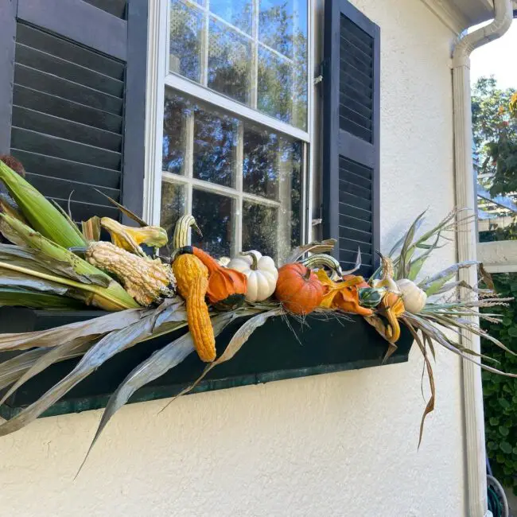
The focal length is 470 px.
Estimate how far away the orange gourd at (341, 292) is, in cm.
149.2
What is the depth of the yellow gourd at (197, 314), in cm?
105.0
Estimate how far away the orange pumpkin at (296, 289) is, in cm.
128.5
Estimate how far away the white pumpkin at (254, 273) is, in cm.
126.2
